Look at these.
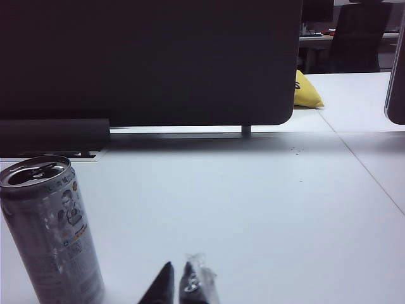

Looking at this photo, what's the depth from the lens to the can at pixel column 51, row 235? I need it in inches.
8.9 inches from the camera.
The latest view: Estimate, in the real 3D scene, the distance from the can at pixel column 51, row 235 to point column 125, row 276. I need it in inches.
It comes to 4.5 inches.
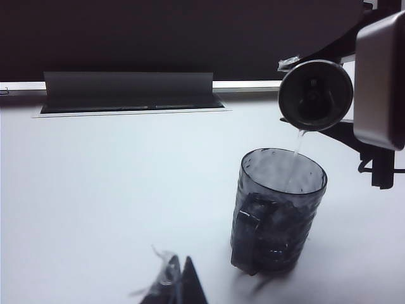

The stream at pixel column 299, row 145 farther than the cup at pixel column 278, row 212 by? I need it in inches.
Around 11.0 inches deeper.
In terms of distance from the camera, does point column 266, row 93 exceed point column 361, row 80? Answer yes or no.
Yes
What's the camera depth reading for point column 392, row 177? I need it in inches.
It's about 9.3 inches away.
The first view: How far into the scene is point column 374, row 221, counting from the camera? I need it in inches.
That's 14.7 inches.
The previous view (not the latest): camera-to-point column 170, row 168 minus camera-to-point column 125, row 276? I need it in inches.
8.7 inches behind.
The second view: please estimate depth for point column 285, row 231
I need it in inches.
9.7 inches from the camera.
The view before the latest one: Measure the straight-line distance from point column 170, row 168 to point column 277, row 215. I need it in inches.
They're about 8.6 inches apart.
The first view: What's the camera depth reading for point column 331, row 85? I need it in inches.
I'd estimate 42.9 inches.
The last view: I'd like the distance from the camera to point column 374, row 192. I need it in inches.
That's 16.0 inches.
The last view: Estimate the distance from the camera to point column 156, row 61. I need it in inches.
Somewhere near 26.0 inches.
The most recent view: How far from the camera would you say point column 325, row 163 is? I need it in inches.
Approximately 18.4 inches.
